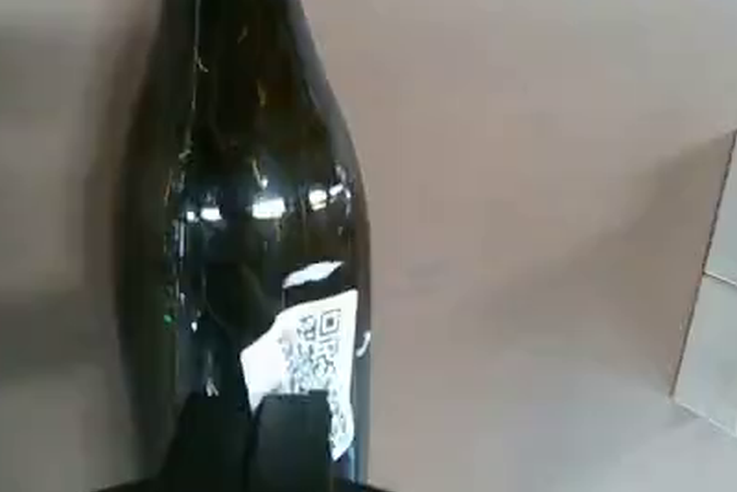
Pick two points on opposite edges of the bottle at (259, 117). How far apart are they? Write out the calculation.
Actual size ≈ 6.4 cm
Opposite edges: (133, 117), (341, 117)
Size in pixels = 341 - 133 = 208 px
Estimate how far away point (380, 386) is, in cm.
35.3
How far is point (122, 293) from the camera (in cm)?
22.9
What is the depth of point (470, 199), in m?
0.345
